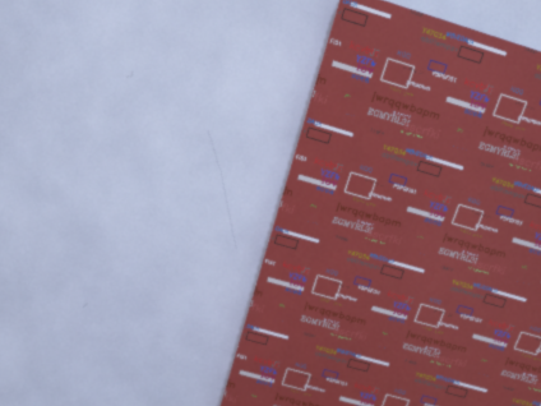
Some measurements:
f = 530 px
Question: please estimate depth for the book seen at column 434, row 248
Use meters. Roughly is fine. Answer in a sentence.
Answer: Seen from the camera, the book seen at column 434, row 248 lies at a depth of 0.24 meters.

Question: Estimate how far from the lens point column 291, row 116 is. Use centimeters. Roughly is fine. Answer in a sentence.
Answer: Relative to the camera, point column 291, row 116 sits at a depth of 24 centimeters.

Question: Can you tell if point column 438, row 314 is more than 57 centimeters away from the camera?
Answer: no

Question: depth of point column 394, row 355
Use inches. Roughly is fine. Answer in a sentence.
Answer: Relative to the camera, point column 394, row 355 sits at a depth of 10 inches.

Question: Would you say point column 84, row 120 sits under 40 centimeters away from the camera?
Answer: yes

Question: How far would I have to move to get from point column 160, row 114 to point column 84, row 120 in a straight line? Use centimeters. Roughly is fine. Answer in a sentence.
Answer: distance from point column 160, row 114 to point column 84, row 120 is roughly 4 centimeters

